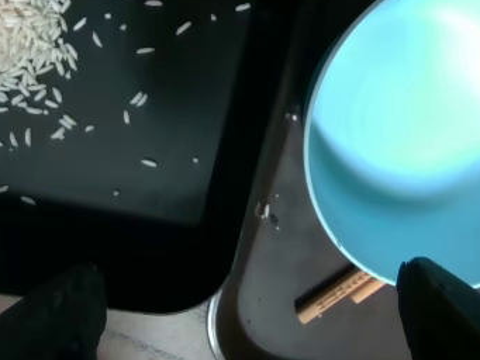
Operator: Quick one: is the light blue bowl located at (463,121) leftward of the tool tip?
Robot: no
Operator: Looking at the gripper, is the black tray located at (148,221) off to its left or its right?
Robot: left
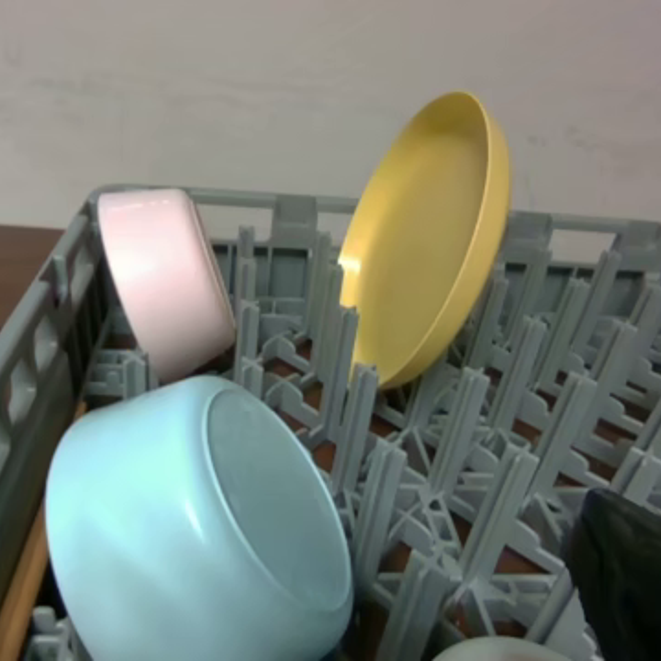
Operator: Quick one: is the blue bowl located at (201,524) leftward of the tool tip?
Robot: yes
Operator: Looking at the gripper, is the wooden chopstick located at (24,562) off to its left or its right?
Robot: left
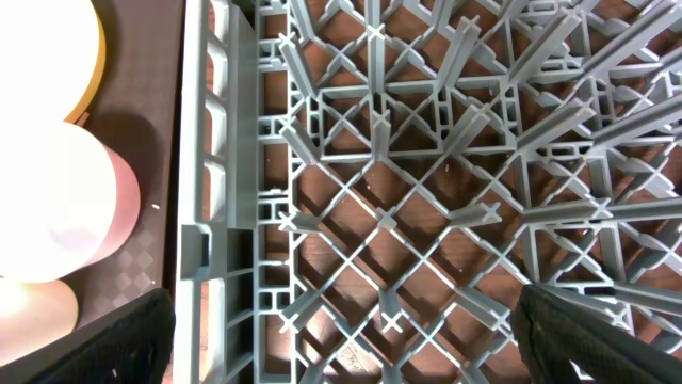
Operator: Quick one: is the lattice located at (427,192) leftward of the tool tip?
Robot: no
